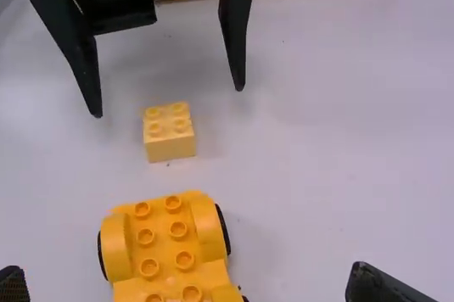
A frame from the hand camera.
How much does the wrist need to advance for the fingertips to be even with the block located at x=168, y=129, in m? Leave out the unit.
0.128
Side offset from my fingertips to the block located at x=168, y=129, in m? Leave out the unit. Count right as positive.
-0.011
